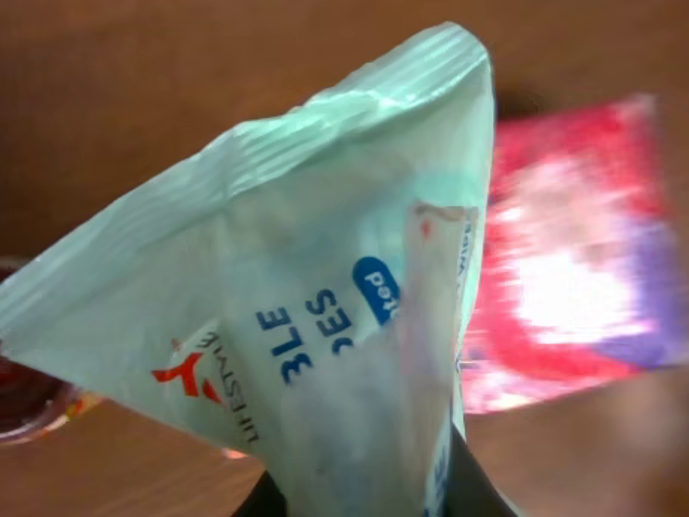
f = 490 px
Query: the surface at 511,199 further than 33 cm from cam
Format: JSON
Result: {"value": false}
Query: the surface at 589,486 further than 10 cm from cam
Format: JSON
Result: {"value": true}
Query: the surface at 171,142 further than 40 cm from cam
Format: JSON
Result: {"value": false}
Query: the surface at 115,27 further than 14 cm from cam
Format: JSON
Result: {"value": true}
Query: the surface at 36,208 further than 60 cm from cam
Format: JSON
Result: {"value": false}
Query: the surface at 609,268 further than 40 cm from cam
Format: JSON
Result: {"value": false}
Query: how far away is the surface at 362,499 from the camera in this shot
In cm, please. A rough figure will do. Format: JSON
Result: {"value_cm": 7}
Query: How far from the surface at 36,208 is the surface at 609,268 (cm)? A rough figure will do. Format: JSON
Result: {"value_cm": 28}
